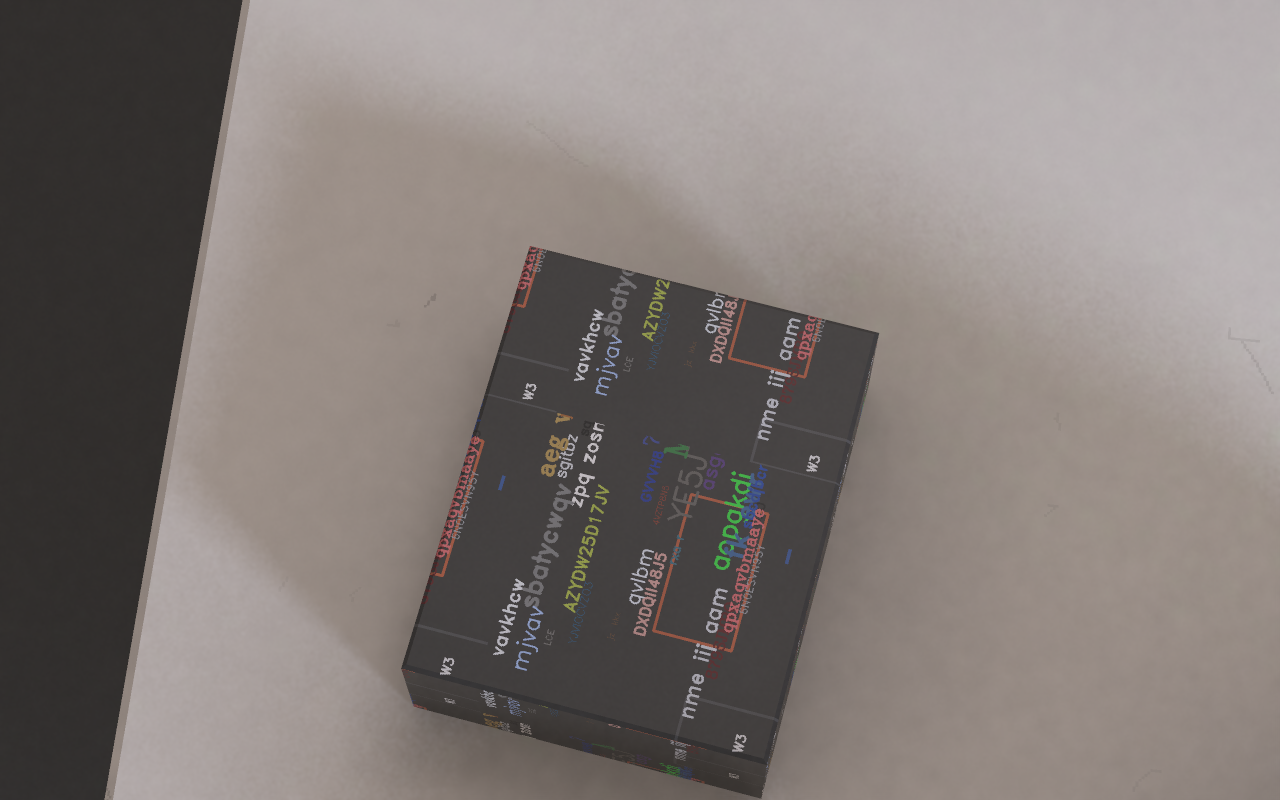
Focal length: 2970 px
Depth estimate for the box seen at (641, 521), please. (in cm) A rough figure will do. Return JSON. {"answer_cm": 53}
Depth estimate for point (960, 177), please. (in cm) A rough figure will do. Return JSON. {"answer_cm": 59}
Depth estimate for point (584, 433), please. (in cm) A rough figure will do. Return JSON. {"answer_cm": 54}
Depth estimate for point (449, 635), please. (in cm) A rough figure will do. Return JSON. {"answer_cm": 53}
